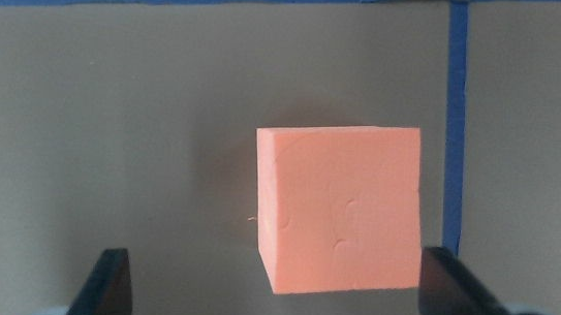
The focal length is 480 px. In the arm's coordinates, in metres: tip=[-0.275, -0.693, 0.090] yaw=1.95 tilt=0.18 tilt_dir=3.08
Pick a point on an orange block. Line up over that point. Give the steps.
Orange block: pixel (339, 224)
Spot straight below the gripper: (262, 237)
Gap right in the image ≈ 0.029 m
Gap up in the image ≈ 0.007 m
Image right, in the arm's axes = (cos(yaw), sin(yaw)) = (cos(1.95), sin(1.95)) = (-0.370, 0.929)
Image up, in the arm's axes = (-sin(yaw), cos(yaw)) = (-0.929, -0.370)
Move = gap right · image right + gap up · image up = 0.029 · (-0.370, 0.929) + 0.007 · (-0.929, -0.370) = (-0.017, 0.024) m
Target = tip + move = (-0.275, -0.693) + (-0.017, 0.024) = (-0.292, -0.669) m
Length of the move = √((-0.017)² + 0.024²) = 0.029 m
Lined up before moving (within 0.02 m)? 0.029 ≥ 0.02, so no
